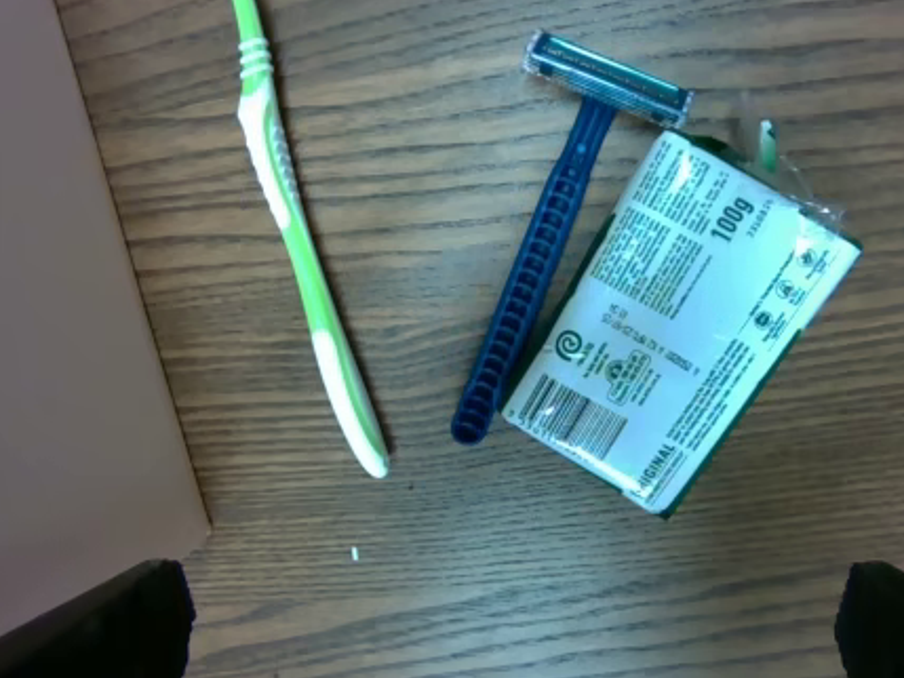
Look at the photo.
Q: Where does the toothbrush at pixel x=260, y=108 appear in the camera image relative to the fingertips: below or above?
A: The toothbrush at pixel x=260, y=108 appears above the fingertips in the camera image.
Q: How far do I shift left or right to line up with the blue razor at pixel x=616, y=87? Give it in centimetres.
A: About 2.8 cm to the right.
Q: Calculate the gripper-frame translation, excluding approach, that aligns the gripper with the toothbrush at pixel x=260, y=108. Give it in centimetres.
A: 6.8 cm to the left and 5.4 cm up.
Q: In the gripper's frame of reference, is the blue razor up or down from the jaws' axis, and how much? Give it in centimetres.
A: I'd say 6.0 cm up.
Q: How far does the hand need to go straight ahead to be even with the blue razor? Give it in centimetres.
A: 11.2 cm more.
